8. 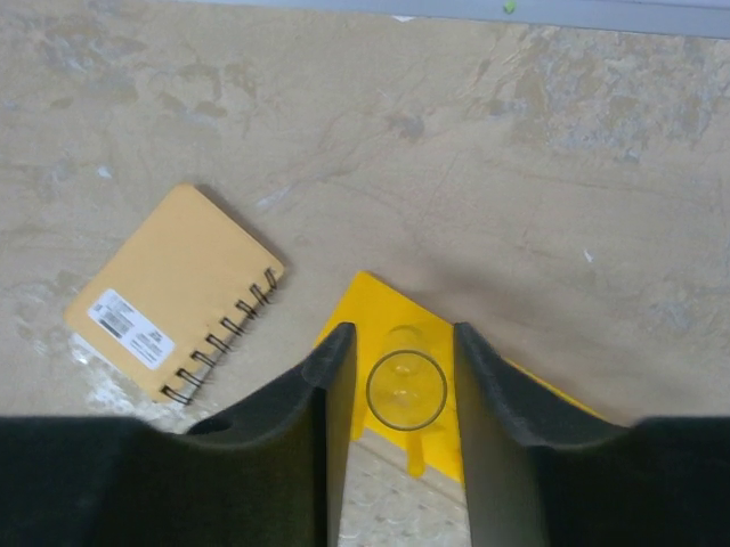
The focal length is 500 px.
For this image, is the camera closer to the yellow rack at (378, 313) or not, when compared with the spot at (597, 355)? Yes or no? Yes
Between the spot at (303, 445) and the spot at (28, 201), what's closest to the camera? The spot at (303, 445)
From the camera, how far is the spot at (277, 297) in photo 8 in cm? Roughly 30.1 cm
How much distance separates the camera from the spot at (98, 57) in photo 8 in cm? Roughly 31.4 cm
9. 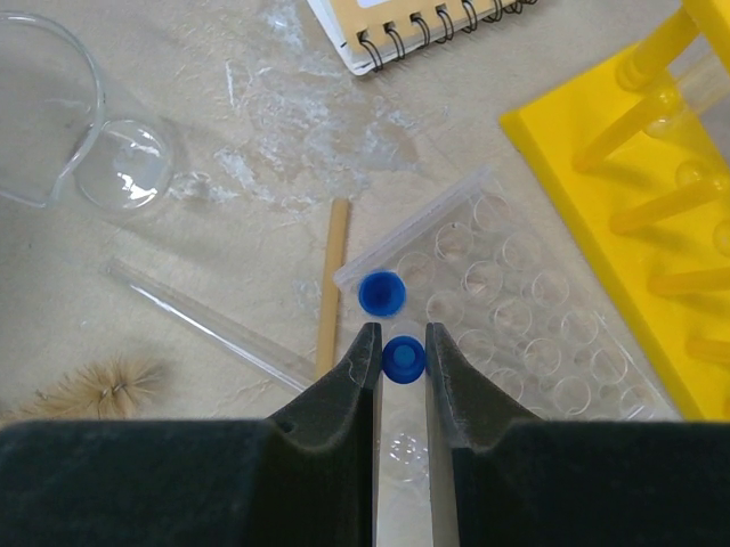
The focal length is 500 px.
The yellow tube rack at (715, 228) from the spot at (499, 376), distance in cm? Roughly 11.8 cm
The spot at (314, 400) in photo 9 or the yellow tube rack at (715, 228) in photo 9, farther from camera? The yellow tube rack at (715, 228) in photo 9
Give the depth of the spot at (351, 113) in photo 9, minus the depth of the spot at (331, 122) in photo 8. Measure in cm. -7.2 cm
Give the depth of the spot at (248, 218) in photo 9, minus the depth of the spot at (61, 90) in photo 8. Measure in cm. -8.5 cm
